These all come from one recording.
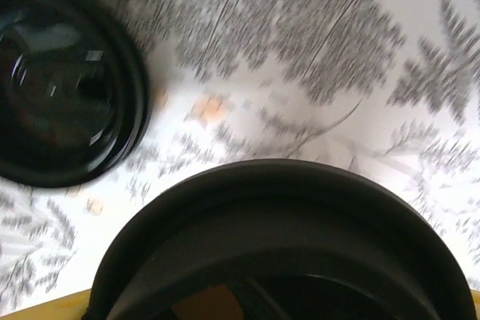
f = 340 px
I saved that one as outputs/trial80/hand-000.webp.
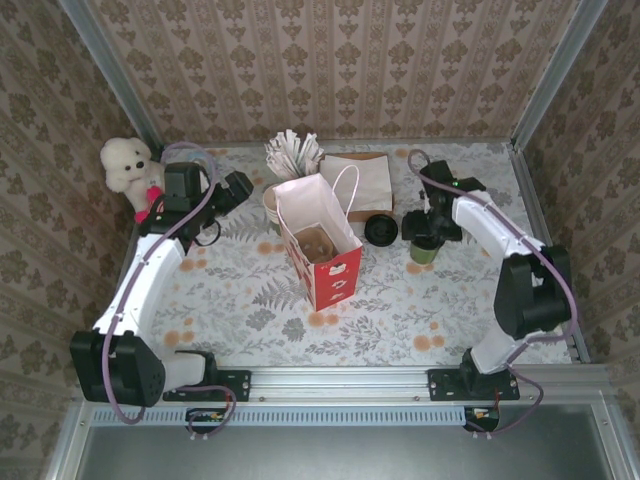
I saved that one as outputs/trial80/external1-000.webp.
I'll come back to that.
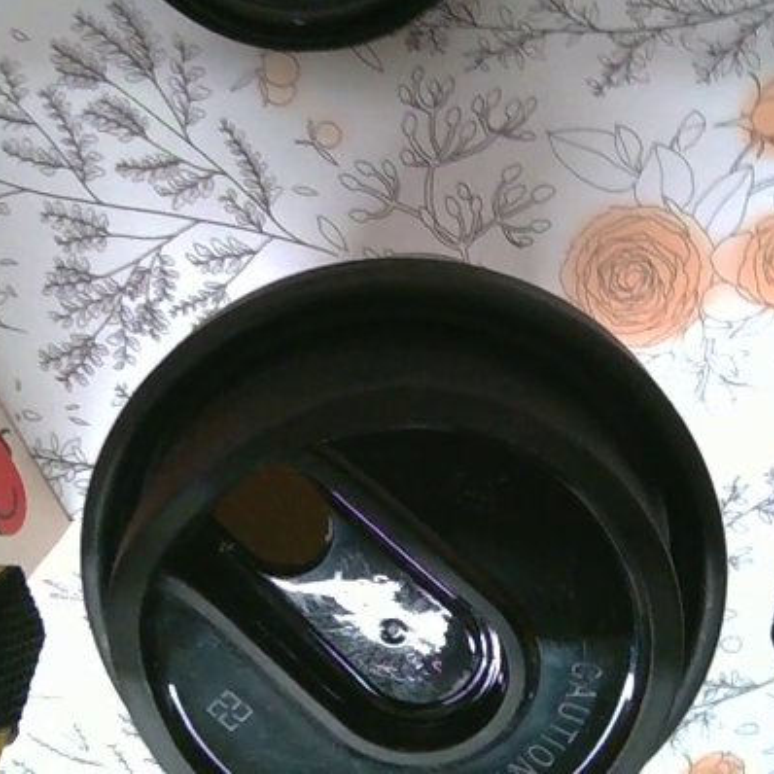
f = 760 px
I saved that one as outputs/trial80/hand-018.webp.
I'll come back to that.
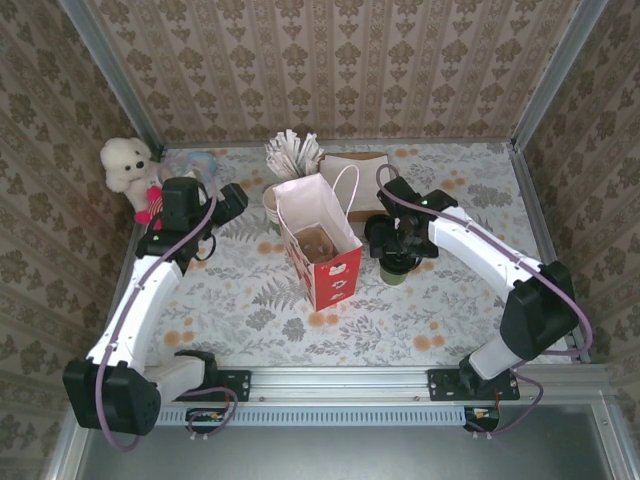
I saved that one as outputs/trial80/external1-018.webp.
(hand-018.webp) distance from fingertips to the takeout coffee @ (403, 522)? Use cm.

1.3 cm.

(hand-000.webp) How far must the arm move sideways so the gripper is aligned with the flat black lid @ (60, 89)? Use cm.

Close to 9.8 cm to the left.

